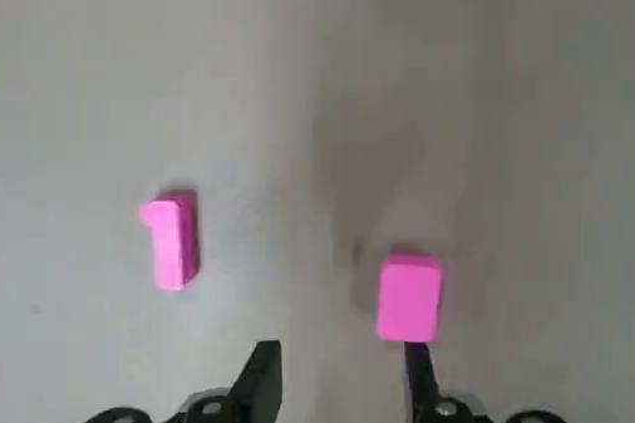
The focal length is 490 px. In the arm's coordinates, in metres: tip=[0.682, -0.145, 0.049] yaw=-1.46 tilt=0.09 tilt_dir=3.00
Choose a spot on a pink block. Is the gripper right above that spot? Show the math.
Pink block: at (410, 298)
Spot straight below the gripper: (354, 302)
Offset right in the image: about 0.023 m
Offset up in the image: about 0.008 m
Image right, in the arm's axes = (cos(yaw), sin(yaw)) = (cos(-1.46), sin(-1.46)) = (0.111, -0.994)
Image up, in the arm's axes = (-sin(yaw), cos(yaw)) = (0.994, 0.111)
Move = offset right * image right + offset up * image up = 0.023 * (0.111, -0.994) + 0.008 * (0.994, 0.111) = (0.011, -0.022) m
New position = tip + move = (0.682, -0.145) + (0.011, -0.022) = (0.693, -0.167) m
Length of the move = sqrt(0.011^2 + (-0.022)^2) = 0.025 m
Lined up (within 0.02 m)? 0.025 >= 0.02, so no
